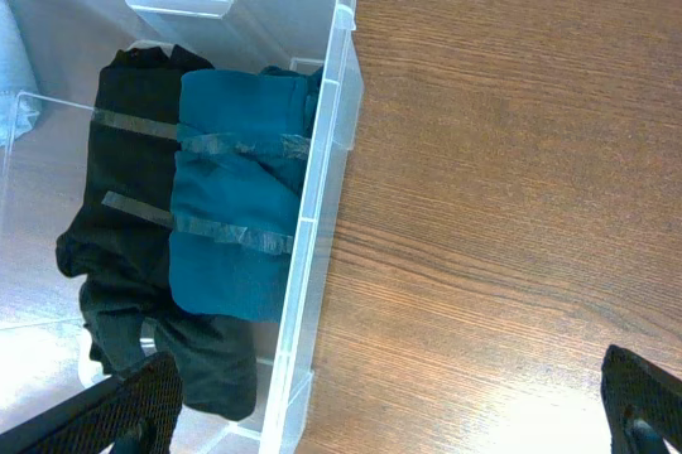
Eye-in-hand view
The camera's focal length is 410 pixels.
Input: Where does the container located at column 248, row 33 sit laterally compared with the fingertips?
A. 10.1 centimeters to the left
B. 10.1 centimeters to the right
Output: A
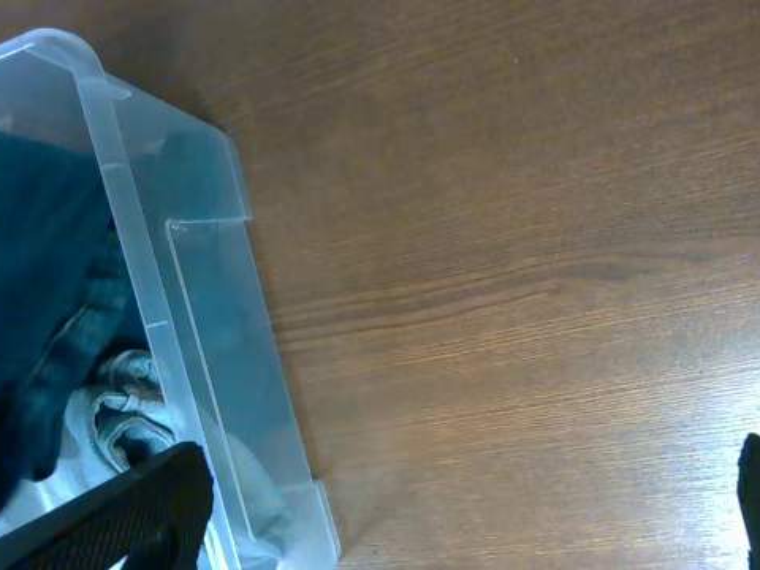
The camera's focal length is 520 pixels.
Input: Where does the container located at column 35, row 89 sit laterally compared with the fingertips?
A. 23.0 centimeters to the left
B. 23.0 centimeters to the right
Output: A
